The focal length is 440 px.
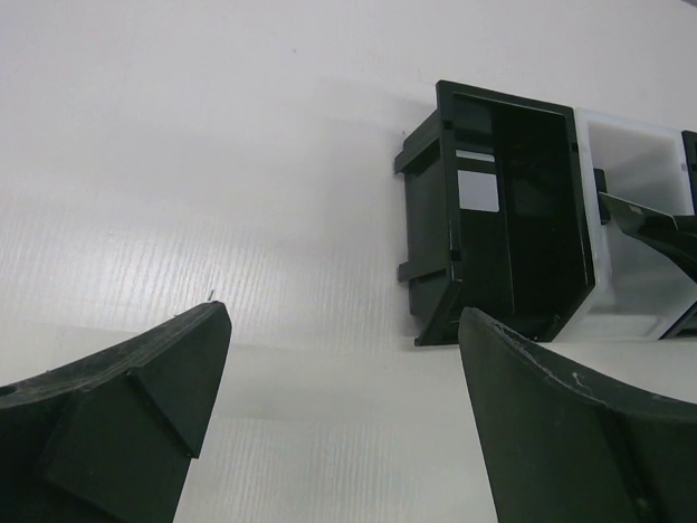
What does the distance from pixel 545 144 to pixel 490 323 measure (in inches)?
11.35

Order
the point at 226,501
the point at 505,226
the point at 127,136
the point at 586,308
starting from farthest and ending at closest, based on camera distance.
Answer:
the point at 505,226, the point at 586,308, the point at 127,136, the point at 226,501

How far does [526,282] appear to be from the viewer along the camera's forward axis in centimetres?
36.4

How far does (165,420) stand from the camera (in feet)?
0.33

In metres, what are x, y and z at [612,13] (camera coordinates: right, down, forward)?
(0.312, -0.292, 0.507)

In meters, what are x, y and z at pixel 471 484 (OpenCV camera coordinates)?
(0.096, 0.174, 0.335)

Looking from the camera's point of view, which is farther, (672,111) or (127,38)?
(672,111)

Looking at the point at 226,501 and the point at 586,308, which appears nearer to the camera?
the point at 226,501

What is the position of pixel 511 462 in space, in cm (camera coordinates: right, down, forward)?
(3.7, 4.5, 9.7)

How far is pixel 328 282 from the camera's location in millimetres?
331

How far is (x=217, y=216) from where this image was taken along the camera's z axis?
31.6 centimetres

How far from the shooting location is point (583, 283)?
314mm

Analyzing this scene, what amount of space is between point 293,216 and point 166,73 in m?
0.14

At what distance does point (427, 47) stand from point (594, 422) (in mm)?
415

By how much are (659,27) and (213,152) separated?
22.32 inches

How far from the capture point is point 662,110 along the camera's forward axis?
502 mm

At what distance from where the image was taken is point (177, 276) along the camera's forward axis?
11.76 inches

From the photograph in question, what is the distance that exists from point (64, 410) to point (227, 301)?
9.50 inches

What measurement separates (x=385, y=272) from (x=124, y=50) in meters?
0.25

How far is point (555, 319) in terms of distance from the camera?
1.095ft

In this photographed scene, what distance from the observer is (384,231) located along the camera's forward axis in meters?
0.35

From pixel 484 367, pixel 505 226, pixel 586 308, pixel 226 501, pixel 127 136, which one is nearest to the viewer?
pixel 484 367

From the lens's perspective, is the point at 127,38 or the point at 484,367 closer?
the point at 484,367
